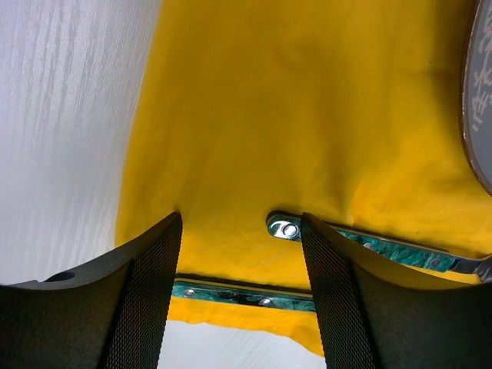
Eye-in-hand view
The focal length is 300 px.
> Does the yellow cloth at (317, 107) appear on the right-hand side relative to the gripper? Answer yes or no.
Yes.
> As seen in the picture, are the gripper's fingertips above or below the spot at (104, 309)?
Above.
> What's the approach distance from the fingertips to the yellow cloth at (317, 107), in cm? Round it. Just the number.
2
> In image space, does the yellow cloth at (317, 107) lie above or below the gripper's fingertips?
Above.
